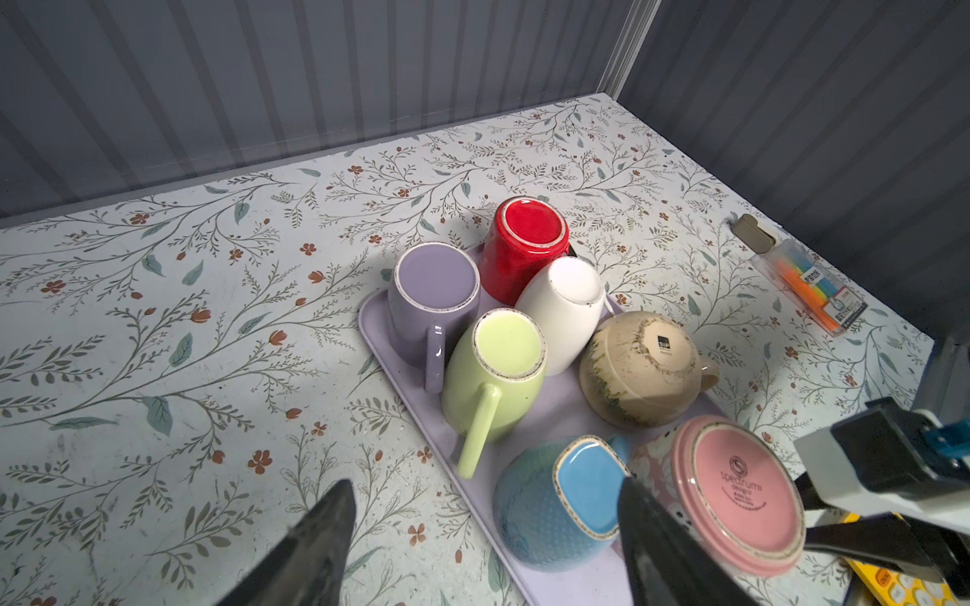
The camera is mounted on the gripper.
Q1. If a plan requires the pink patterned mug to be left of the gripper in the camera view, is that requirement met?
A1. no

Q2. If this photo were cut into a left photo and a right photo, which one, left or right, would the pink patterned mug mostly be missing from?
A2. left

